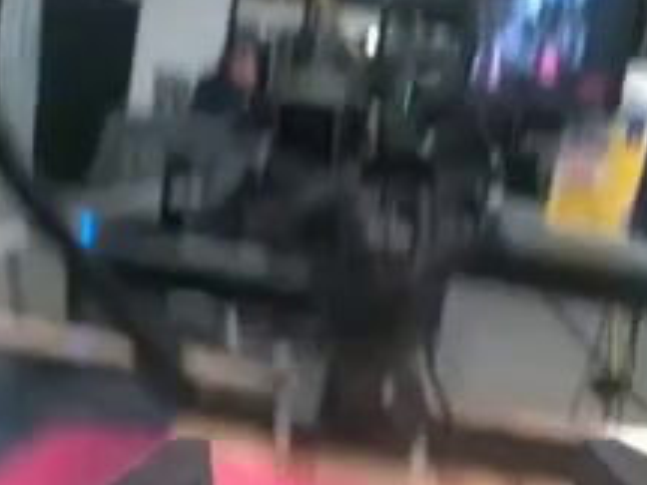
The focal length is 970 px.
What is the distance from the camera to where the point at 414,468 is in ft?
2.370

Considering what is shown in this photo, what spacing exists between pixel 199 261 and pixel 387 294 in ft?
1.356

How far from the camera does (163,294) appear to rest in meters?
1.094

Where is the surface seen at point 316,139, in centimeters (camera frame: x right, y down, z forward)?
(-0.5, -6.5, 62.2)

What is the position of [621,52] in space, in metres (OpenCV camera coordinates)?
(0.315, -0.200, 1.045)

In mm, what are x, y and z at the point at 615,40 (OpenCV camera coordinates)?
(310, -213, 1049)

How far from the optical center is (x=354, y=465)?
70.5 cm

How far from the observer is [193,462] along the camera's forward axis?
0.315 ft

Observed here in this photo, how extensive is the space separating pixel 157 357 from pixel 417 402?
208 millimetres

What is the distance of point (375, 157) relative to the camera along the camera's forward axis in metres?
0.623

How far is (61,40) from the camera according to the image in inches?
150.44

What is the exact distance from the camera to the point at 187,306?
1094 millimetres

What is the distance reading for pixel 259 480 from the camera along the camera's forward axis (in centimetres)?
50.2

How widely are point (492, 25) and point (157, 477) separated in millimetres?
1400

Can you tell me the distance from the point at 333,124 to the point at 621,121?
0.648 metres

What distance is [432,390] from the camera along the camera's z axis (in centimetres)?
77.7
